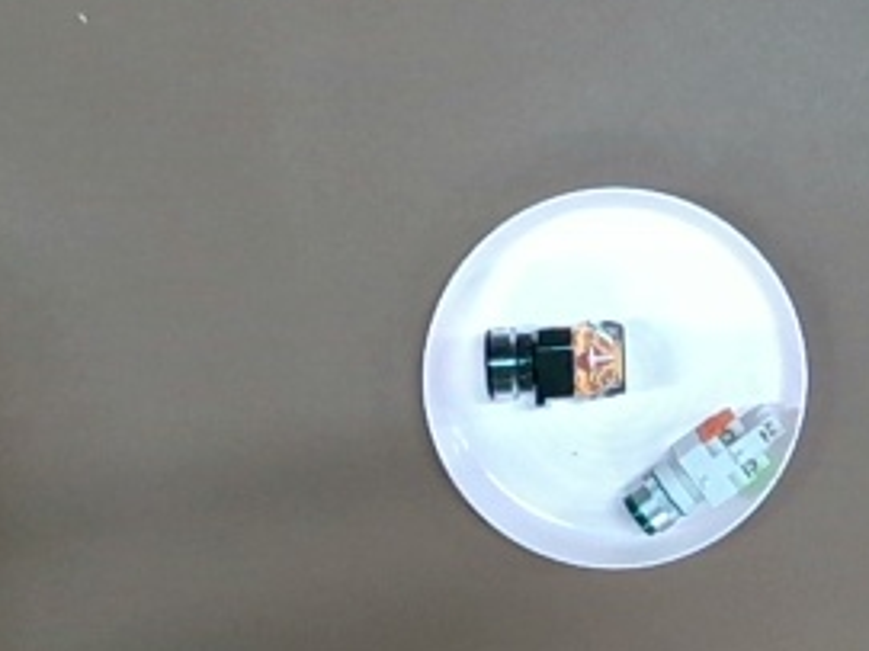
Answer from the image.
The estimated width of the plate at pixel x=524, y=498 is 187 mm.
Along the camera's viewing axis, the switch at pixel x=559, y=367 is 599 mm out.
